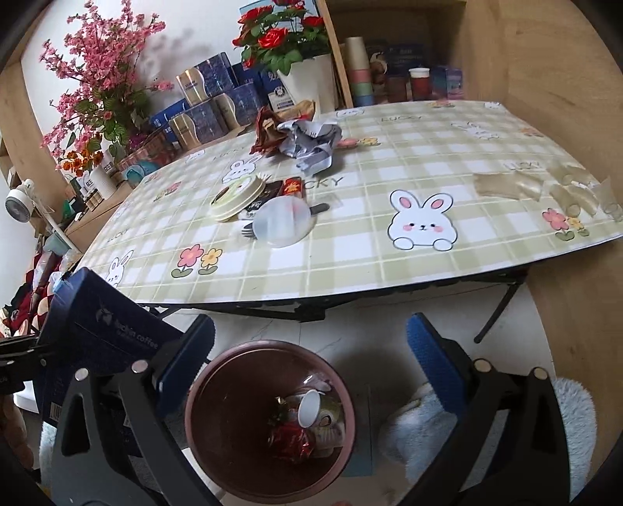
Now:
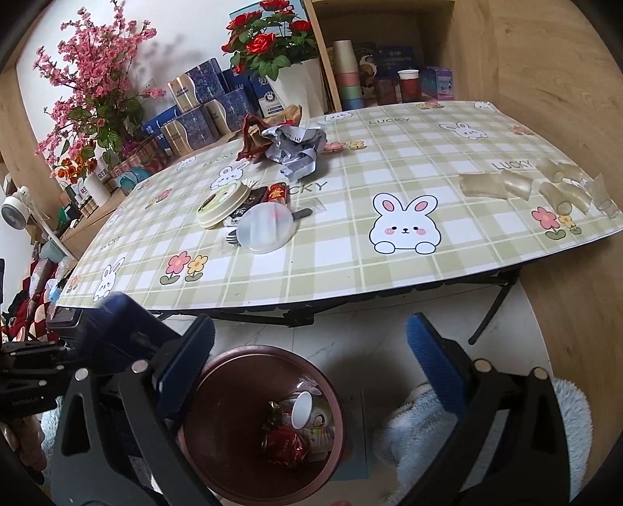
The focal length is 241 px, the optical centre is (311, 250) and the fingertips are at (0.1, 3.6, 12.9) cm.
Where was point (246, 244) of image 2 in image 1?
[263, 238]
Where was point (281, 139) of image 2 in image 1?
[297, 133]
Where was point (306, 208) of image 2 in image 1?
[323, 203]
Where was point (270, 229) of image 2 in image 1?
[288, 223]
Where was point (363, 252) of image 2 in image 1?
[383, 248]
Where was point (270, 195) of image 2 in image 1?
[286, 190]
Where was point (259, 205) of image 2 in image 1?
[276, 199]
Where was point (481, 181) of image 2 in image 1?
[494, 181]
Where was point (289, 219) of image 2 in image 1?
[307, 214]
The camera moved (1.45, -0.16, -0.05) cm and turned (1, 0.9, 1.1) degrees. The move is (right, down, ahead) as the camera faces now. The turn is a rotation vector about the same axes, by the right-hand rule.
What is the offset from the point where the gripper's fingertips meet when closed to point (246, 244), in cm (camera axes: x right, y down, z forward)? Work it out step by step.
In image 1: (263, 238)
Lens distortion: small
Corrected for the turn = (263, 238) rotated by (-1, -0.9, -1.1) degrees = (259, 243)
Parallax in x = 259 − 246 = 13 px
Pixels from centre = 259 − 311 = -52 px
Depth = (focal length × move right − pixels from centre × move ahead) ÷ parallax = (241 × 1.45 − (-52) × (-0.05)) ÷ 13 = (349.45 − 2.6) ÷ 13 = 346.85 ÷ 13 = 26.7 cm
Right of the camera ≈ -7.4 cm
Down from the camera ≈ -0.6 cm
From the fingertips = (right, down, depth) − fingertips = (-7.4, -0.6, 26.7) − (0.1, 3.6, 12.9) = (-7.5, -4.2, 13.8) cm
Would the fingertips close on that exact spot? no
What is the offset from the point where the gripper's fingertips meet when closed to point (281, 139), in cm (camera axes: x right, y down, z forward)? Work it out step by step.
In image 1: (297, 133)
Lens distortion: too large to triangulate
Estimated depth ≈ 30.2 cm
Right of the camera ≈ -4.1 cm
Down from the camera ≈ -15.2 cm
From the fingertips = (right, down, depth) − fingertips = (-4.1, -15.2, 30.2) − (0.1, 3.6, 12.9) = (-4.2, -18.8, 17.3) cm
Would the fingertips close on that exact spot? no
